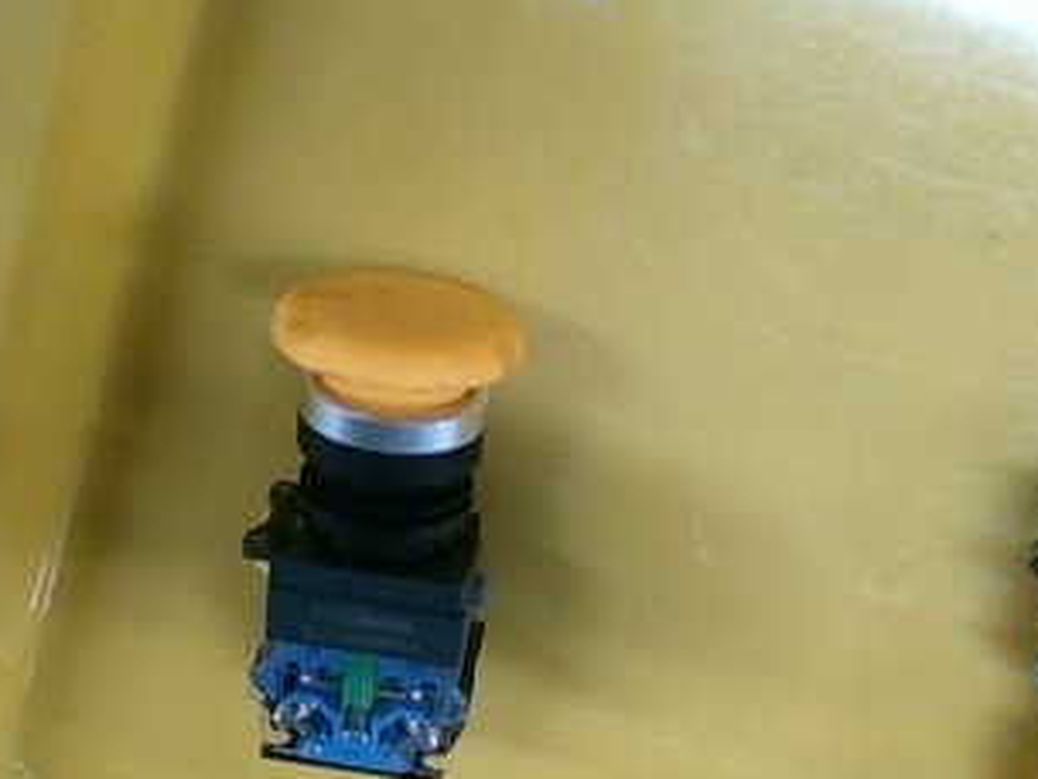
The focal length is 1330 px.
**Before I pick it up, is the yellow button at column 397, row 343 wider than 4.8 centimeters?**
No.

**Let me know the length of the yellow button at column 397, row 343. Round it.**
Approximately 4 centimeters.

